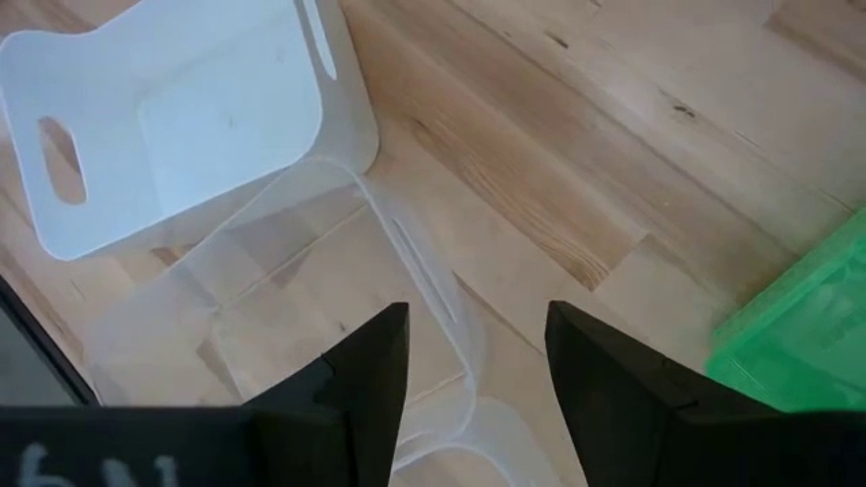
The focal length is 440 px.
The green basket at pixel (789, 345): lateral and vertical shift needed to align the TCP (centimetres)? 16.1cm right / 6.5cm down
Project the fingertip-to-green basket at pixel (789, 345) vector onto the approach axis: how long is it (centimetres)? 8.9cm
